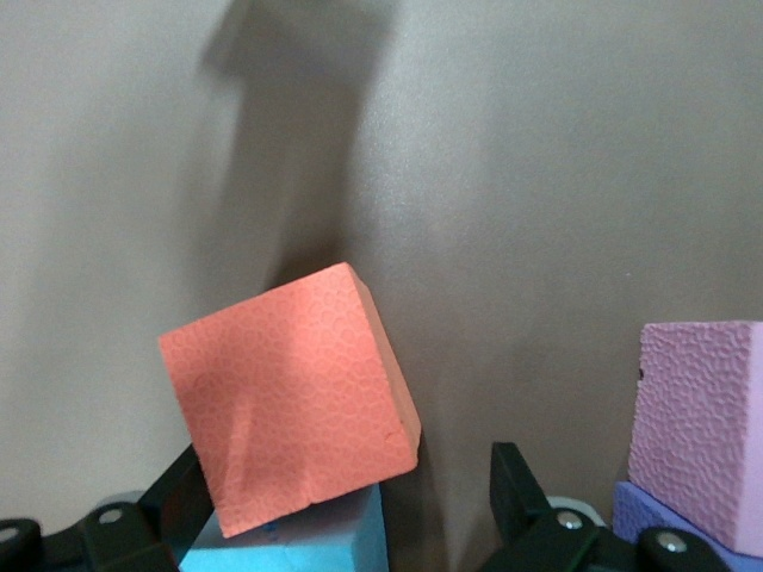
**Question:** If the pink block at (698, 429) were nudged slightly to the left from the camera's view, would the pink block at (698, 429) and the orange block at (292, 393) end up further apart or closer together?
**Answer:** Closer together

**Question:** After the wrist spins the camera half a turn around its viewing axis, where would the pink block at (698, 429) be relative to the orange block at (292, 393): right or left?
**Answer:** Left

